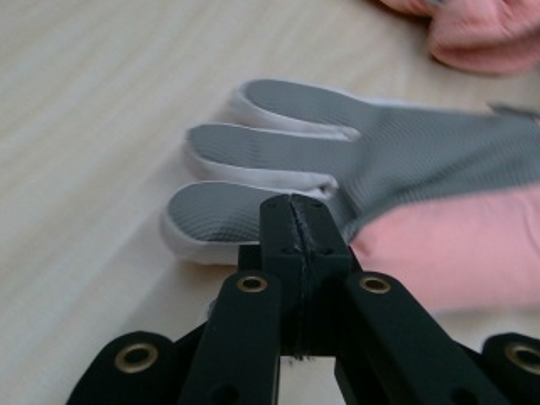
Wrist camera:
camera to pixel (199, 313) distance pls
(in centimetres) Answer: 13.6 centimeters
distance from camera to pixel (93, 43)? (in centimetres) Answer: 18.9 centimeters
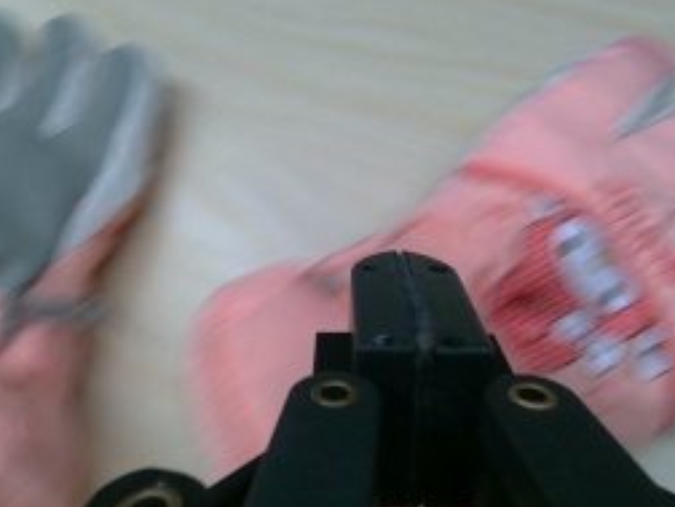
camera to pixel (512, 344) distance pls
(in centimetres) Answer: 13.9 centimeters
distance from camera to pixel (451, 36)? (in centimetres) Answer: 26.2 centimeters
